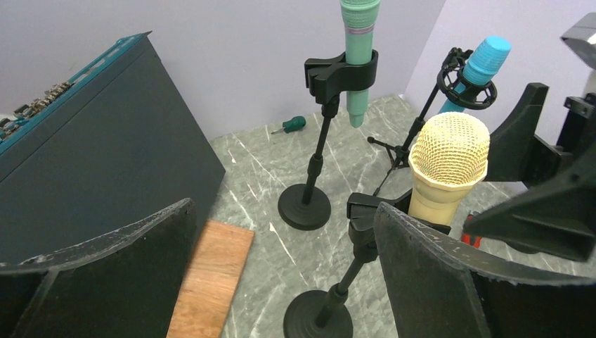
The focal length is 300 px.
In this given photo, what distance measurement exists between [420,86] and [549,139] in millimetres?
377

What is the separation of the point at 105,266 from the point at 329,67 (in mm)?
362

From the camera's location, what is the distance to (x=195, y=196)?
1.711 ft

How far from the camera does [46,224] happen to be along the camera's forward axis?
0.287 m

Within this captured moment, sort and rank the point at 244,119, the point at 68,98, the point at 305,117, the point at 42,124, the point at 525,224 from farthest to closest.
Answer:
the point at 305,117 → the point at 244,119 → the point at 68,98 → the point at 42,124 → the point at 525,224

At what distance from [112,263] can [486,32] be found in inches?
36.23

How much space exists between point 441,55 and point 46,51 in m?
0.908

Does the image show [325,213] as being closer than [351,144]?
Yes

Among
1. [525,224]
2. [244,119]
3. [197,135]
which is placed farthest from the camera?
[244,119]

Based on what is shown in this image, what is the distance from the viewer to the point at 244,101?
71.5cm

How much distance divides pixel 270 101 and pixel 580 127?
60.0cm

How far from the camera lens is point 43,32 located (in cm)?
44.7

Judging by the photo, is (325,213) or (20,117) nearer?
(20,117)

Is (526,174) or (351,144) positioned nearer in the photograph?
(526,174)

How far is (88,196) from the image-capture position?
0.331 m

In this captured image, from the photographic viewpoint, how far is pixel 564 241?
8.83 inches

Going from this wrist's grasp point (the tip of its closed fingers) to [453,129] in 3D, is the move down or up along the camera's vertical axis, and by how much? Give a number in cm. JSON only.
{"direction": "up", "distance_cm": 4.3}

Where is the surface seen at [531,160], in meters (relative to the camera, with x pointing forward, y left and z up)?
(0.297, -0.232, 0.010)

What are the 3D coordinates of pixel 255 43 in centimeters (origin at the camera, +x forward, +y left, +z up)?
(63.0, 8.7, 26.5)

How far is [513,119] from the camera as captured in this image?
292 mm

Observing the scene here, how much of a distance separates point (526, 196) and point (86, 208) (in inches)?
16.34

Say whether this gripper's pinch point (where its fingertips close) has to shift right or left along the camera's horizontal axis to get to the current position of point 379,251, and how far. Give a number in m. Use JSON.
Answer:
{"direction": "right", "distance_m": 0.044}

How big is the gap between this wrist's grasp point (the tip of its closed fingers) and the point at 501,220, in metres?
0.187

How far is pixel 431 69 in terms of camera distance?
90.4cm

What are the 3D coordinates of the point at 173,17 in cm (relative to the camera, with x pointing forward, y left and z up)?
(52.0, 21.4, 26.5)

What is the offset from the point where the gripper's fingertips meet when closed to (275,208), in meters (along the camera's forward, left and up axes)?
(0.472, 0.039, -0.060)

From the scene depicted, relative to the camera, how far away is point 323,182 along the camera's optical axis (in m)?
0.688
